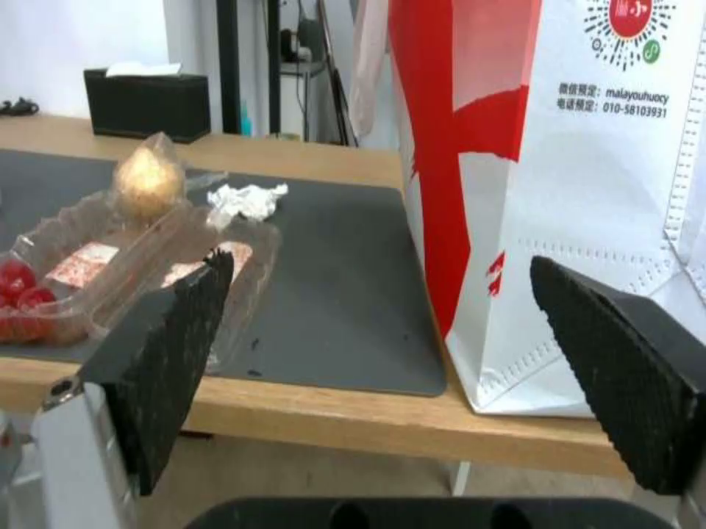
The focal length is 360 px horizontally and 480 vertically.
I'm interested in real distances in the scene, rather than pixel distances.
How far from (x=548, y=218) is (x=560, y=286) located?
0.12m

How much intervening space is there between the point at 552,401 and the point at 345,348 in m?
0.15

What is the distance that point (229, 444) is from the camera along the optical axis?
1100mm

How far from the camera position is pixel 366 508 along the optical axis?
49 millimetres

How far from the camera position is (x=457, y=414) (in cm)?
24.8

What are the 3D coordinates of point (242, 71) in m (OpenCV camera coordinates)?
(-0.380, -0.481, 1.206)

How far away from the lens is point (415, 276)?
39.0cm

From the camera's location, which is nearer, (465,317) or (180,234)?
(465,317)

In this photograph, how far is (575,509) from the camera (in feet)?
0.16

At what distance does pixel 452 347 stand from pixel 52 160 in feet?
2.24

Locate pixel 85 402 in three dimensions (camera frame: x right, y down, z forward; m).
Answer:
(-0.051, 0.020, 0.067)

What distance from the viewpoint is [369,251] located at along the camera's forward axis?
429mm

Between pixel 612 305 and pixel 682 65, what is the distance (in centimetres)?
16.0

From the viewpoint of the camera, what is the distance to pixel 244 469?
1.04m

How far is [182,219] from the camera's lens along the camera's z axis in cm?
40.8

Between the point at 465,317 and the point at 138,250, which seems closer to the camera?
the point at 465,317

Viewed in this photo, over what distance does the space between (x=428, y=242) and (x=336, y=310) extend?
9.9cm

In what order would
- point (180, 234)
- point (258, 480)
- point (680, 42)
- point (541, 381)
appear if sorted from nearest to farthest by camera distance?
1. point (680, 42)
2. point (541, 381)
3. point (180, 234)
4. point (258, 480)

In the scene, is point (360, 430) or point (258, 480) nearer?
point (360, 430)

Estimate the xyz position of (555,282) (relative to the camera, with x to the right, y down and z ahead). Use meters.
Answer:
(0.061, 0.005, 0.108)

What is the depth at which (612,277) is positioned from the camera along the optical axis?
8.47 inches

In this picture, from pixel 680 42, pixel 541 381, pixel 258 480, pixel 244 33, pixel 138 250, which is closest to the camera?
pixel 680 42

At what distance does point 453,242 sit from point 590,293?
156mm
